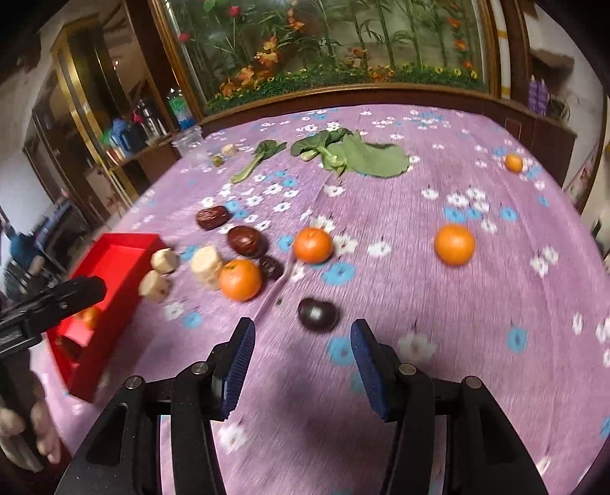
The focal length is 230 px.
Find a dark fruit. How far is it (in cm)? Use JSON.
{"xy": [316, 315], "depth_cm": 15.3}
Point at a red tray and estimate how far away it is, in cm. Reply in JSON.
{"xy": [119, 258], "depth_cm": 30.7}
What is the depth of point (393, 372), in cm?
7.3
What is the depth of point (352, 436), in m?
0.11
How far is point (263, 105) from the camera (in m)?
1.09
